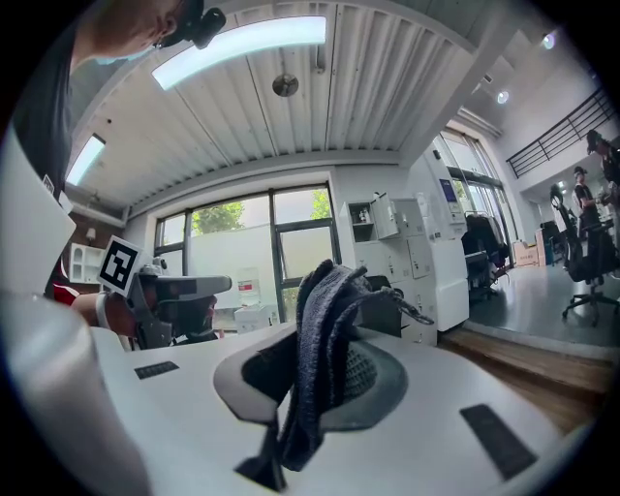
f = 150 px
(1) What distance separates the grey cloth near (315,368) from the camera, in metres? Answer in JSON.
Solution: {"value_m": 0.076}
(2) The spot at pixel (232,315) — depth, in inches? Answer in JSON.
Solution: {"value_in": 80.9}
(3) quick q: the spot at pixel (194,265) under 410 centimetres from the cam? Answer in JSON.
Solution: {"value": true}
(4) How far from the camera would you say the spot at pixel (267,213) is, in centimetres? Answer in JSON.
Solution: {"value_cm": 232.1}
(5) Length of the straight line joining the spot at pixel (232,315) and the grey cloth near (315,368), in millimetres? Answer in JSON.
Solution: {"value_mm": 2557}
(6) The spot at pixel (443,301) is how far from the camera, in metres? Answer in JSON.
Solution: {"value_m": 1.294}
